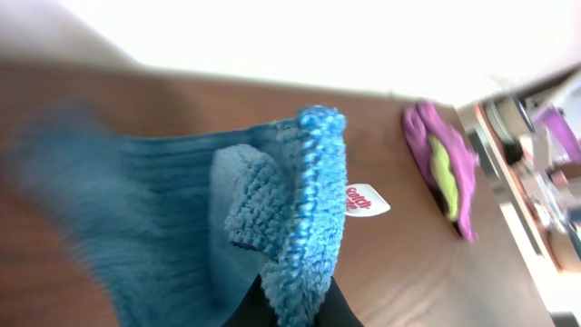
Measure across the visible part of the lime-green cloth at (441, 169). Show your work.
Real size ≈ 17.2 cm
Edges: (431, 134), (456, 220)
Size in pixels = √((456 − 431)² + (220 − 134)²) = 90 px
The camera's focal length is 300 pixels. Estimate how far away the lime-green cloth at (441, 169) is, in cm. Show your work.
Distance = focal length × real size ÷ size in pixels = 300 × 17.2 ÷ 90 = 57.3 cm
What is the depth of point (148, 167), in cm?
22.8
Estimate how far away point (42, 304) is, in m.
0.162
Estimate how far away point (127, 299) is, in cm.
18.8
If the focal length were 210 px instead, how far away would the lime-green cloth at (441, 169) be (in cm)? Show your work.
Distance = focal length × real size ÷ size in pixels = 210 × 17.2 ÷ 90 = 40.1 cm
